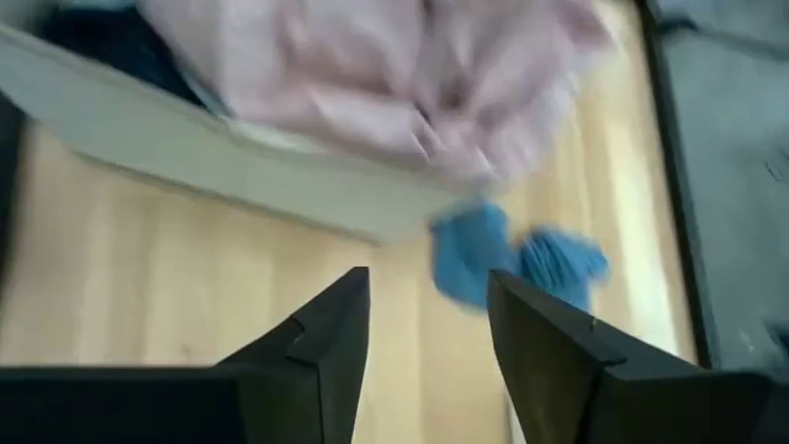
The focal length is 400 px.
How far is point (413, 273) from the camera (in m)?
0.40
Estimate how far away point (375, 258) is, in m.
0.39
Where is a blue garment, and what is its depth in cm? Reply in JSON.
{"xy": [557, 260], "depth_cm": 41.3}
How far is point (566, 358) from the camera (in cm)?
6.8
